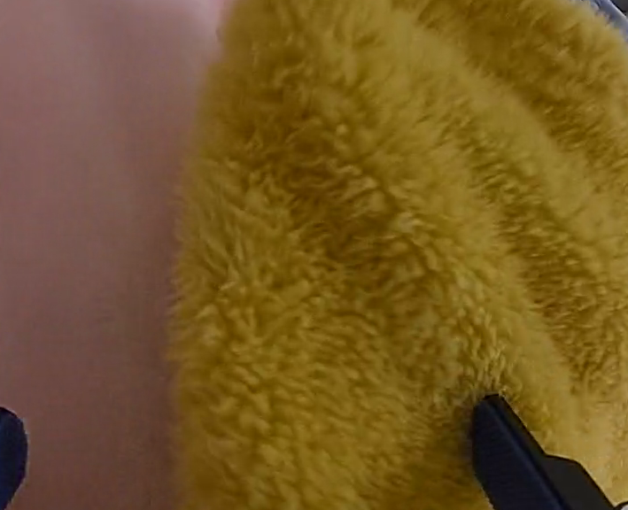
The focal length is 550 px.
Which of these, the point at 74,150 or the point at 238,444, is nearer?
the point at 238,444

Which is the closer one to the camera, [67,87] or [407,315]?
[407,315]

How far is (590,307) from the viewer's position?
0.123 meters

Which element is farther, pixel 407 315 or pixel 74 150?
pixel 74 150

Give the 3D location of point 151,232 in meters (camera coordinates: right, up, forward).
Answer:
(-0.049, 0.007, 0.162)

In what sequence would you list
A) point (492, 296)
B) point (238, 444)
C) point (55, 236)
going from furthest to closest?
point (55, 236) → point (492, 296) → point (238, 444)

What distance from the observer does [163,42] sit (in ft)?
0.585

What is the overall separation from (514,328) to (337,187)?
1.96 inches

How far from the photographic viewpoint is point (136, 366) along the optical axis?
15.0 centimetres

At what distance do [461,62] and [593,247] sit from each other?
0.055 metres

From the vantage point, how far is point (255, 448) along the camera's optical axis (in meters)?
0.091

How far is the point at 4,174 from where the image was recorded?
0.125m

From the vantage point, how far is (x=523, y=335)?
0.115 meters

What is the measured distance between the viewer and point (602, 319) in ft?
0.407

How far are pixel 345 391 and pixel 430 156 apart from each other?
0.165 ft

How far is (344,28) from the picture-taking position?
104 mm

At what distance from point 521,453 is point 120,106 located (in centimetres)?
14.6

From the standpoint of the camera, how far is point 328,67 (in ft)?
0.336

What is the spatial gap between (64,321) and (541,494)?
0.392ft

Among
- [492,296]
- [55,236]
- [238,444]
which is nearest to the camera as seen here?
[238,444]

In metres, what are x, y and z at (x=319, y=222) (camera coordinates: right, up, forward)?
(0.001, 0.006, 0.105)

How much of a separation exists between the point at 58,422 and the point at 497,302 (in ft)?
0.365

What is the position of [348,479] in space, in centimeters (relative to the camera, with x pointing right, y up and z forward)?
(0.7, -4.1, 9.5)
